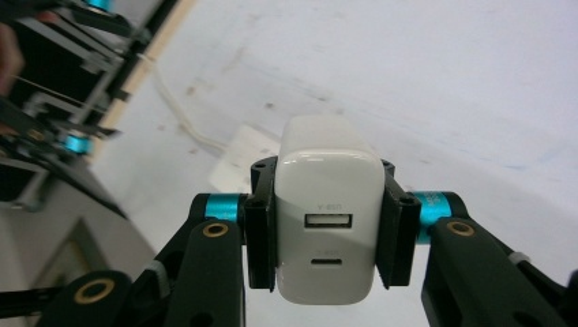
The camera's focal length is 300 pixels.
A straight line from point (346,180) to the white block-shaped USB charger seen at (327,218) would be 1.3 cm long.
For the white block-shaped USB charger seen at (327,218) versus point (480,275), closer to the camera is point (480,275).
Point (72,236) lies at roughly 175.5 cm from the camera.
